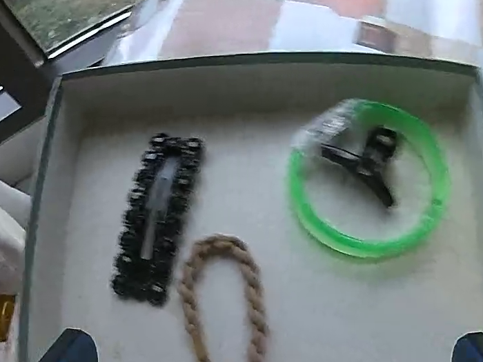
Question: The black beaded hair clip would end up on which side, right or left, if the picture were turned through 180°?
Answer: Right.

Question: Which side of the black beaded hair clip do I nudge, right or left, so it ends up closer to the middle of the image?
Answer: Left.

